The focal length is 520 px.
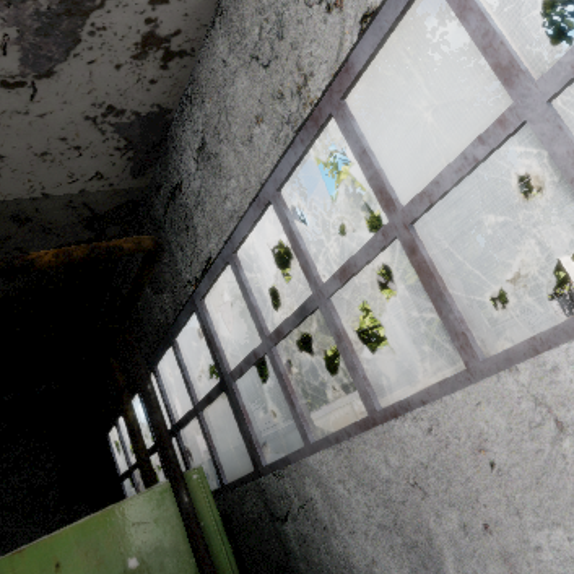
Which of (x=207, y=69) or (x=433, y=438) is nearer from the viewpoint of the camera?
(x=433, y=438)

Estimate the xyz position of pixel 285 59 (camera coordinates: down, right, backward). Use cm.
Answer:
(-198, 0, -438)

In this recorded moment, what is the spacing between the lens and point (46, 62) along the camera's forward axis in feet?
16.8

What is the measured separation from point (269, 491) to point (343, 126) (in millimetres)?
4487

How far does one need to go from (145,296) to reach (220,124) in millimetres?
4126

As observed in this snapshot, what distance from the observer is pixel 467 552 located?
152 inches

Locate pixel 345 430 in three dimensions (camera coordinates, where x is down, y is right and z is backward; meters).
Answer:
(1.30, 0.57, -4.93)

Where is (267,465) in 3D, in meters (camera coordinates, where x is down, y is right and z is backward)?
(2.09, -0.18, -6.49)

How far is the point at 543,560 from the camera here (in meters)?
3.29

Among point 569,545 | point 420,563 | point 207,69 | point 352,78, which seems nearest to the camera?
point 569,545

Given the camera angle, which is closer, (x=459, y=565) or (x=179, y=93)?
(x=459, y=565)

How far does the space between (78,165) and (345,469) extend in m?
4.83

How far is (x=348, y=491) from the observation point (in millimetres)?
5032

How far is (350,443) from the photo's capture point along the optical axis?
4833 millimetres

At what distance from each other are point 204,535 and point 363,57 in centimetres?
440

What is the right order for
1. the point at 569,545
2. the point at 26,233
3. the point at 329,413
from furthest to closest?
the point at 329,413 > the point at 26,233 > the point at 569,545

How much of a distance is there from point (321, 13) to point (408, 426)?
130 inches

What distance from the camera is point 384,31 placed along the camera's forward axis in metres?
3.43

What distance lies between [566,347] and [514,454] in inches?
34.8

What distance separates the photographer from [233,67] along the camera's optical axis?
16.8ft

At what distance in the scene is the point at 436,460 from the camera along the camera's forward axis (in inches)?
154

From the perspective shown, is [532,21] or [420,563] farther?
[532,21]

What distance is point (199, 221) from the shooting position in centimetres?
657
